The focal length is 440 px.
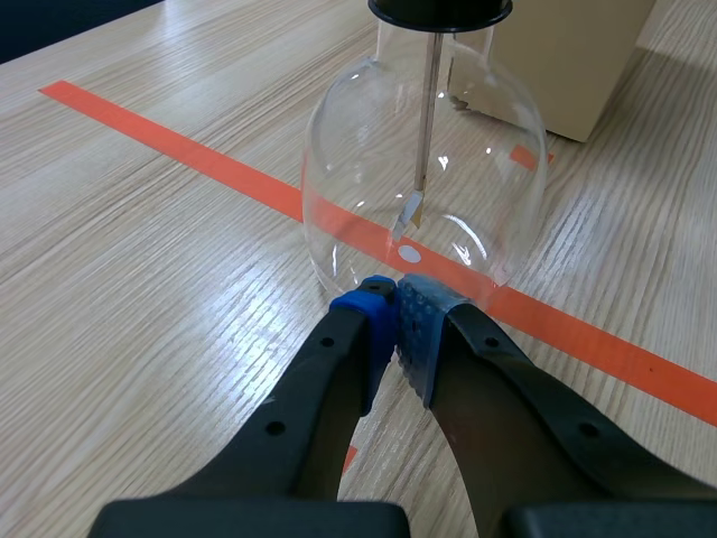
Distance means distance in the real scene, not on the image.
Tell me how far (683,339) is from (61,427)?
9.96 inches

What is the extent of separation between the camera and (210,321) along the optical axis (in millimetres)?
191

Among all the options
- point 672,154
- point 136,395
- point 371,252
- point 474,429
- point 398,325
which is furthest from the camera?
point 672,154

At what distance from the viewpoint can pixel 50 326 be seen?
0.617 feet

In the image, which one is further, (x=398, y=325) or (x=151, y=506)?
(x=398, y=325)

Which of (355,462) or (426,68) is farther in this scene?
(355,462)

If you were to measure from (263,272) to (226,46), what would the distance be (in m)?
0.249

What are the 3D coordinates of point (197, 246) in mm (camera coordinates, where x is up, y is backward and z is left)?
(16, -218, 82)

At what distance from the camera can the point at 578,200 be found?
0.244 metres

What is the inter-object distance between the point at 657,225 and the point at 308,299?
0.187 m

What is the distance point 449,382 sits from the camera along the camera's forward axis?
0.118 m

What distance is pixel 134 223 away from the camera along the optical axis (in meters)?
0.228

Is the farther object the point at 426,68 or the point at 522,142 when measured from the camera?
the point at 522,142

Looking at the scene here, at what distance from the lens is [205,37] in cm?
36.9

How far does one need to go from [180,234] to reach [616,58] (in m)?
0.249

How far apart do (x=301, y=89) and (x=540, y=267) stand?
211 millimetres

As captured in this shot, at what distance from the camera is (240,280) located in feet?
0.673

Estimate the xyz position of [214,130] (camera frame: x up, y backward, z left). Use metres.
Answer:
(0.095, -0.281, 0.095)

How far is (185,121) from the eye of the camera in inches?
11.32

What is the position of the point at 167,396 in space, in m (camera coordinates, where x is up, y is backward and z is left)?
(-0.046, -0.169, 0.075)

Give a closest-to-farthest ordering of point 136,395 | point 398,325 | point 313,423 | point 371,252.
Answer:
point 313,423 < point 398,325 < point 136,395 < point 371,252

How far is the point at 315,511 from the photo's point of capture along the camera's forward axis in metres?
0.049

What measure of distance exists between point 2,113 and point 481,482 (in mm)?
367
